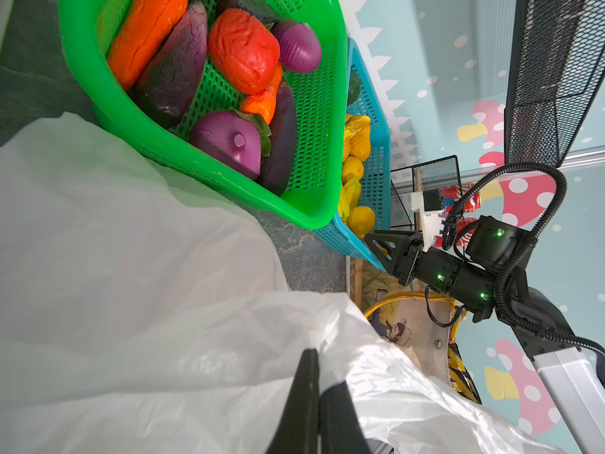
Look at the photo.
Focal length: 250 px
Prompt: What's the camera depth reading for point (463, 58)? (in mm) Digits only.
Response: 469

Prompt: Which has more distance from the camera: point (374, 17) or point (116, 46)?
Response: point (374, 17)

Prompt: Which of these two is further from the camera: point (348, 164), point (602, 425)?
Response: point (348, 164)

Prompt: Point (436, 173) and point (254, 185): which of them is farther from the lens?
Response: point (436, 173)

